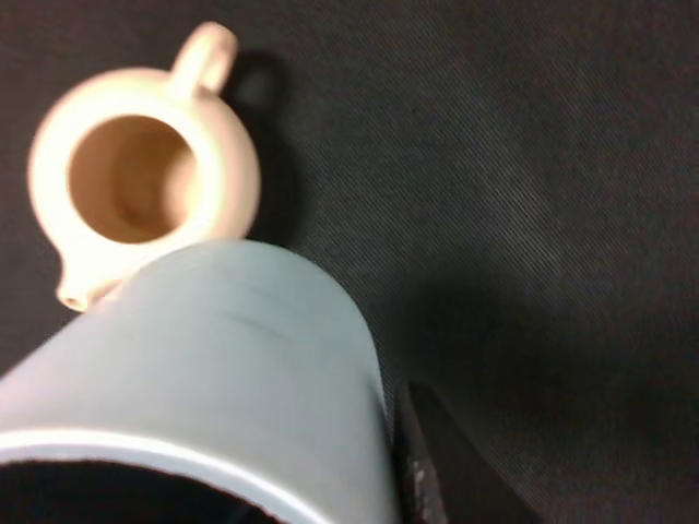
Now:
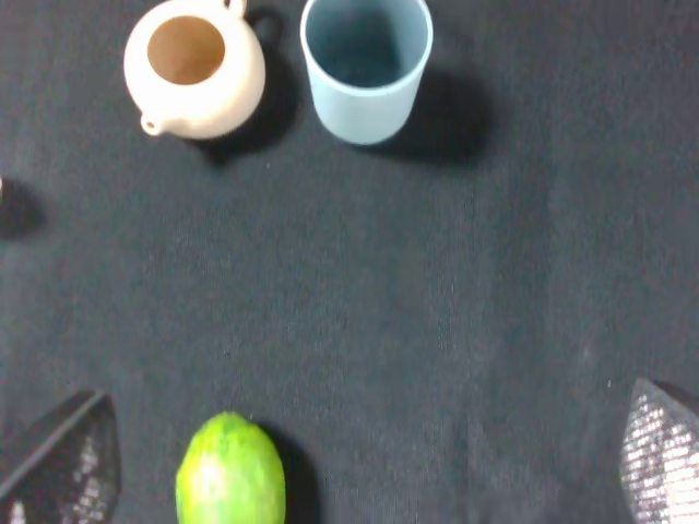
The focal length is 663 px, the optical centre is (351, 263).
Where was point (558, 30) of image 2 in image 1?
[683, 121]
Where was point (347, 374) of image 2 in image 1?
out of view
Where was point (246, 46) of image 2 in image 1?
[226, 171]
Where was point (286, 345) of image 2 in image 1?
out of view
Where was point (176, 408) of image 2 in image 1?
out of view
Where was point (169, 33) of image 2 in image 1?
[99, 139]
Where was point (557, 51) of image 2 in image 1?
[677, 155]
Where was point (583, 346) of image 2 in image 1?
out of view
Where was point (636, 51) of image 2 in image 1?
out of view
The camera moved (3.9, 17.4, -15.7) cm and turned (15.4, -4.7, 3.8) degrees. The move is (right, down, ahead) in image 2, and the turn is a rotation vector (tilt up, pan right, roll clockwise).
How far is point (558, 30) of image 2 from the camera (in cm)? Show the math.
Same point in image 1: (683, 121)
Lens distortion: small
Without the rotation = (683, 121) rotated by (-15.4, 4.7, -3.8) degrees = (740, 275)
Shift in y = 275 - 30 = 245 px
Pixels from centre = 275 - 263 = 12 px
Depth = (focal length × move down - pixels from centre × move ahead) / shift = (663 × 17.4 - 12 × (-15.7)) / 245 = (11536.2 - (-188.4)) / 245 = 11724.6 / 245 = 47.9 cm
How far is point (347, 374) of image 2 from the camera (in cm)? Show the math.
Same point in image 1: out of view, so can't triangulate
Depth ≈ 43.8 cm
